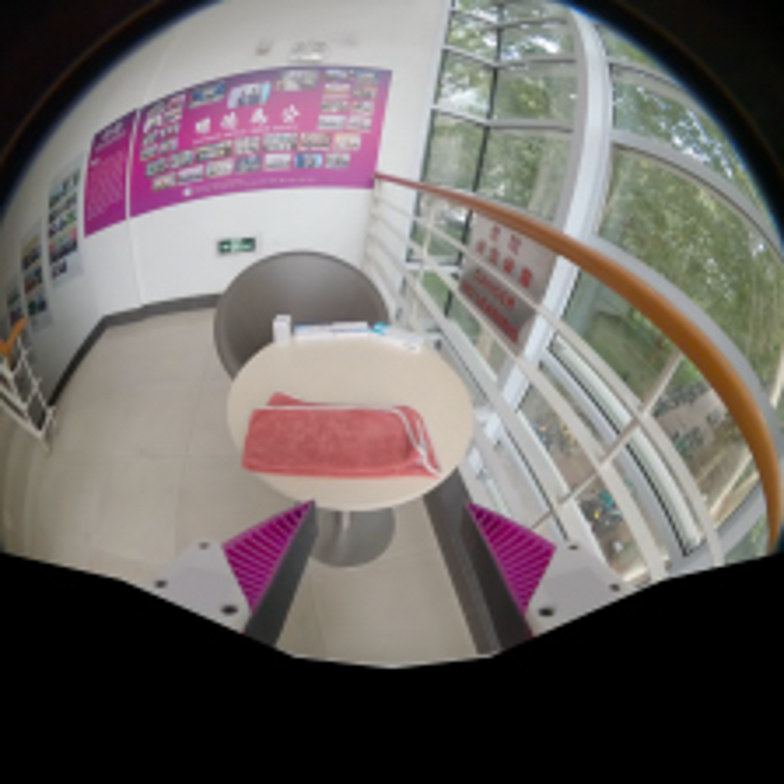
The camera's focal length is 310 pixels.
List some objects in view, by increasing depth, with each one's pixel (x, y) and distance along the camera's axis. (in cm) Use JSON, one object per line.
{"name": "red towel", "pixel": [288, 435], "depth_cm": 56.8}
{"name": "small white box", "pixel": [281, 327], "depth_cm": 79.5}
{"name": "gray chair", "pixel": [299, 285], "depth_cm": 136.0}
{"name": "green exit sign", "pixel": [229, 246], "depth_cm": 208.9}

